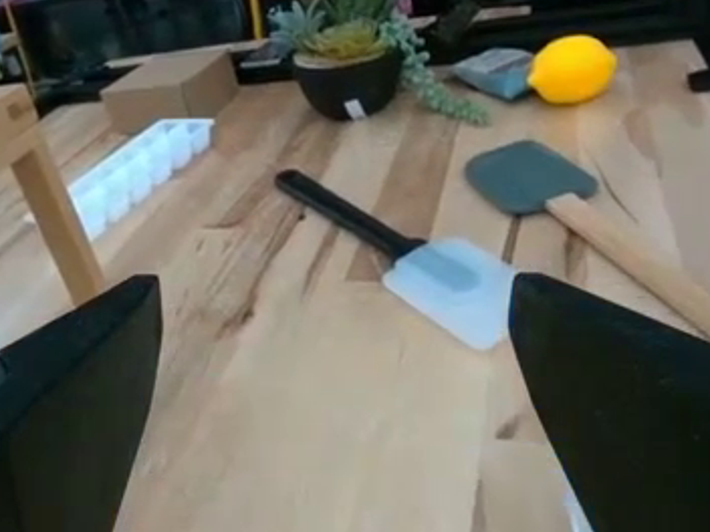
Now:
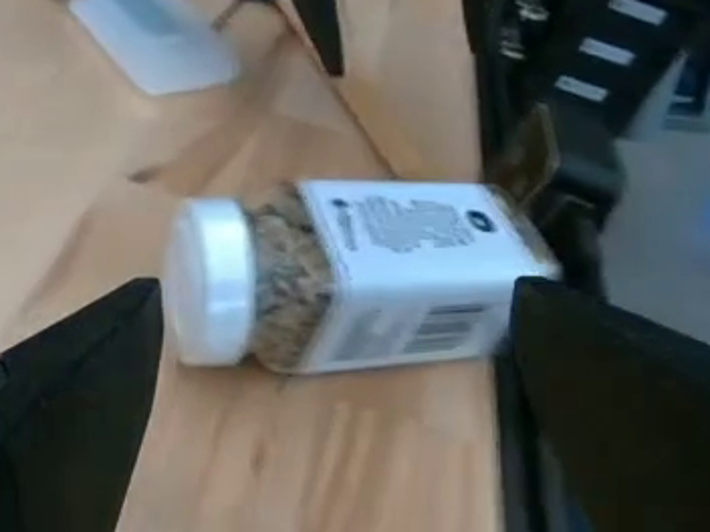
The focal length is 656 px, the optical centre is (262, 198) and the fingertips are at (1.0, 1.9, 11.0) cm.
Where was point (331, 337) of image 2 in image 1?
out of view
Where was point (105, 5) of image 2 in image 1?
[411, 273]
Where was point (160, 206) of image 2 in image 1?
[532, 457]
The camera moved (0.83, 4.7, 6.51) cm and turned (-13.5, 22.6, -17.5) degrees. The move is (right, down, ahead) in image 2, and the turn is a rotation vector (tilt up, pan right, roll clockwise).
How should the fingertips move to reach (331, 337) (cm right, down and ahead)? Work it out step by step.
In image 1: out of view, so can't triangulate
Depth by eye ≈ 17.1 cm
Right of the camera = (x − centre x) × depth ÷ focal length = (331 − 262) × 17.1 ÷ 656 = 1.8 cm
Down from the camera = (y − centre y) × depth ÷ focal length = (337 − 198) × 17.1 ÷ 656 = 3.6 cm
From the fingertips = (right, down, depth) − fingertips = (1.8, 3.6, 17.1) − (1.0, 1.9, 11.0) = (0.8, 1.7, 6.1) cm
Between the fingers? no
